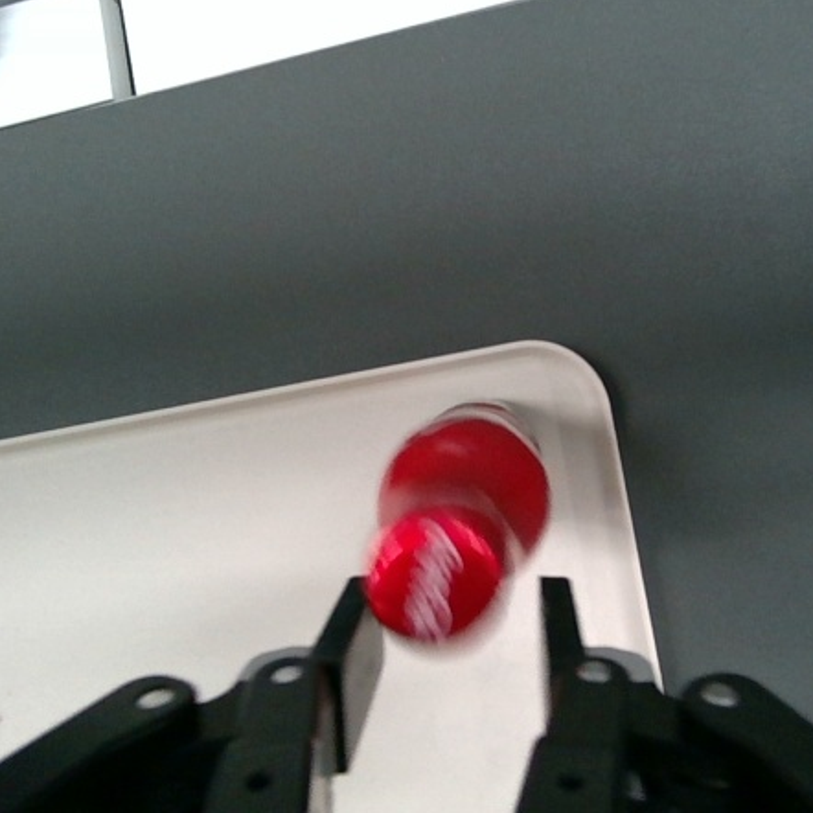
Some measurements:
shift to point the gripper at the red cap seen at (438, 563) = Left 0.00 m; up 0.02 m
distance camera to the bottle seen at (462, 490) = 0.16 m
